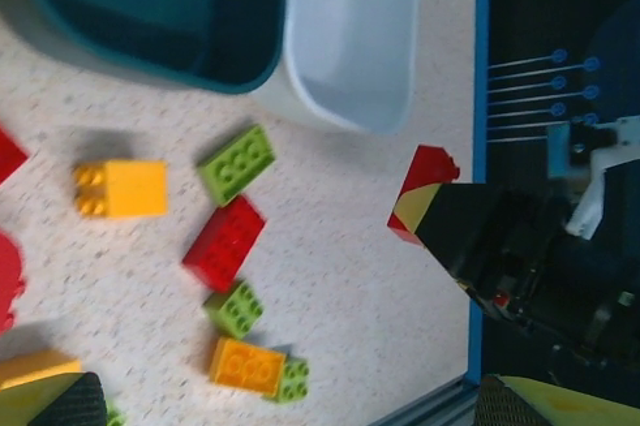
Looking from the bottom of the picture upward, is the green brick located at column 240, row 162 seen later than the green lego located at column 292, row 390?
yes
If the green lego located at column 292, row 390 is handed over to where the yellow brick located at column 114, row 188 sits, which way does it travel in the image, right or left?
left
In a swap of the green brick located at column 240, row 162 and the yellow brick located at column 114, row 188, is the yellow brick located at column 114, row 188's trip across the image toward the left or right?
right
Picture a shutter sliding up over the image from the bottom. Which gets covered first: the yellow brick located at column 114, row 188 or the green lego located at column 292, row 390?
the green lego
